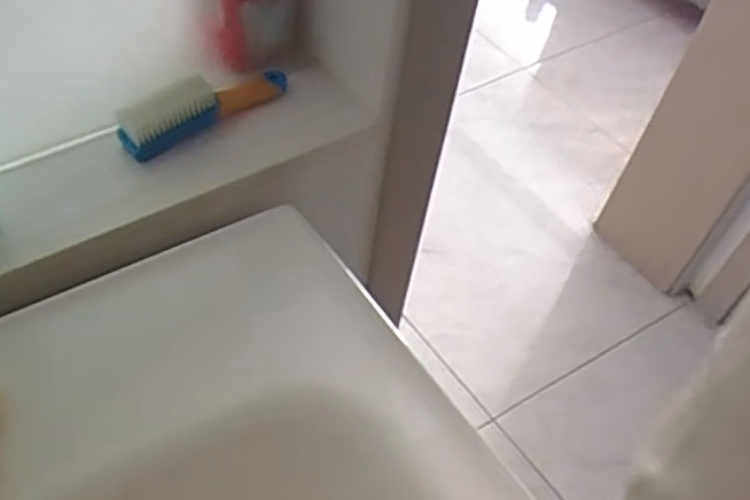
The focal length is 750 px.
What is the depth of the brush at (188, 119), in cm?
61.7
